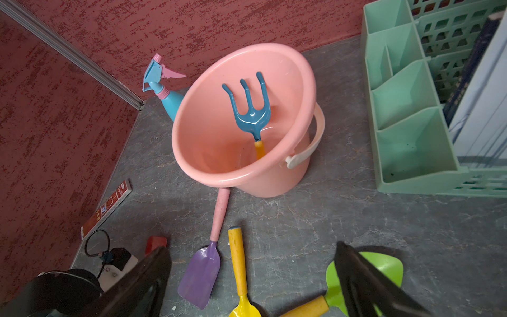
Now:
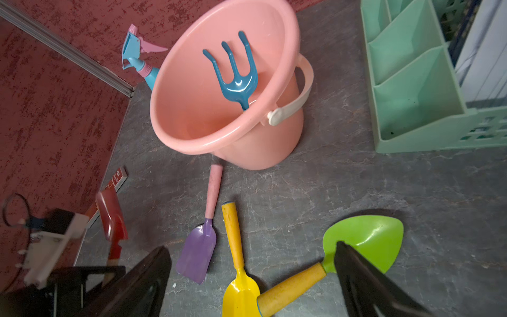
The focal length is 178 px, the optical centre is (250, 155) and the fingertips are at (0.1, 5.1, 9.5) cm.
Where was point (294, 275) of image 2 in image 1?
[298, 307]
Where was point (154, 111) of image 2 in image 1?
[176, 139]
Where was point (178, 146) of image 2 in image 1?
[198, 177]
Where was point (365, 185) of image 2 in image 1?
[367, 222]
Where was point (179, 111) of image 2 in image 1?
[195, 137]
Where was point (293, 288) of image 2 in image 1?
out of view
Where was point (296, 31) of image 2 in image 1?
[313, 88]
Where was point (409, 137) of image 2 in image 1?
[409, 183]
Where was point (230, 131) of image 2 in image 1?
[250, 172]
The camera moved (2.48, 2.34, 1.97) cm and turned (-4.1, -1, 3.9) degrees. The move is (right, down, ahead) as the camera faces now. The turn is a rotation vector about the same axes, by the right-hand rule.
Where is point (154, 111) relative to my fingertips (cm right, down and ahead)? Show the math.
In image 1: (176, 139)
Lens distortion: small
Without the rotation = (176, 139) rotated by (4.1, 1, -3.9) degrees = (178, 131)
Shift in x = 178 - 154 = 24 px
Pixels from centre = 178 - 250 = -72 px
Depth = (focal length · move right - pixels from centre · move ahead) / shift = (178 · 2.48 - (-72) · 1.97) / 24 = (441.44 - (-141.84)) / 24 = 583.28 / 24 = 24.3 cm
Right of the camera ≈ -13.0 cm
Down from the camera ≈ -5.6 cm
From the fingertips = (right, down, depth) - fingertips = (-13.0, -5.6, 24.3) - (0.1, 5.1, 9.5) = (-13.1, -10.7, 14.8) cm
Between the fingers? no
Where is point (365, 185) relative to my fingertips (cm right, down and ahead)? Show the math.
In image 1: (367, 222)
Lens distortion: small, but non-square pixels can throw off triangulation
Estimated depth ≈ 26.4 cm
Right of the camera ≈ 17.2 cm
Down from the camera ≈ 4.2 cm
From the fingertips = (right, down, depth) - fingertips = (17.2, 4.2, 26.4) - (0.1, 5.1, 9.5) = (17.1, -0.9, 16.9) cm
Between the fingers? no
